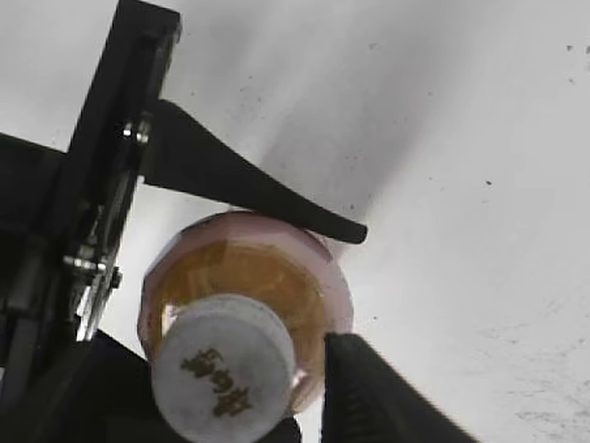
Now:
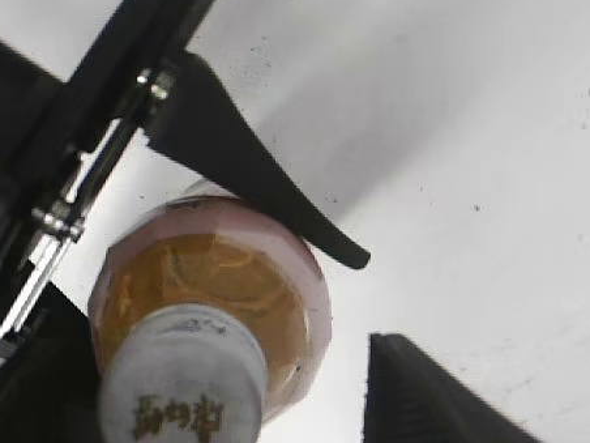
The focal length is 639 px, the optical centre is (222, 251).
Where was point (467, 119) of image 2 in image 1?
[455, 102]
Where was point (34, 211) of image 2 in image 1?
[65, 258]
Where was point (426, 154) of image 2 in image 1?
[424, 144]
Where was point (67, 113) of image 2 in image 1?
[75, 174]
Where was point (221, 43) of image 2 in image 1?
[214, 91]
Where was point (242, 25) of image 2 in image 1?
[228, 71]
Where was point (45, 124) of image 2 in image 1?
[59, 188]
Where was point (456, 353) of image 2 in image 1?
[503, 323]
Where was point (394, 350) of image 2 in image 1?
on the gripper
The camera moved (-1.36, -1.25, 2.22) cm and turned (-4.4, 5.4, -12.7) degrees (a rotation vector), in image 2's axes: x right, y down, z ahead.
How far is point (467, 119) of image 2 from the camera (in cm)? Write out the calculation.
In image 1: (455, 102)
Lens distortion: small
With the camera's turn undone = (455, 102) rotated by (4.4, -5.4, 12.7) degrees = (424, 103)
Shift in x = 424 − 467 = -43 px
Pixels from centre = 424 − 222 = 202 px
Depth = (focal length × move right − pixels from centre × move ahead) / shift = (639 × (-1.36) − 202 × 2.22) / (-43) = (-869.04 − 448.44) / (-43) = -1317.48 / (-43) = 30.6 cm
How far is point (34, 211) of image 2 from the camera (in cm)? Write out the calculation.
In image 1: (65, 258)
Lens distortion: small
With the camera's turn undone = (65, 258) rotated by (4.4, -5.4, 12.7) degrees = (7, 166)
Shift in y = 166 − 211 = -45 px
Pixels from centre = 166 − 251 = -85 px
Depth = (focal length × move down − pixels from centre × move ahead) / shift = (639 × (-1.25) − (-85) × 2.22) / (-45) = (-798.75 − (-188.7)) / (-45) = -610.05 / (-45) = 13.6 cm
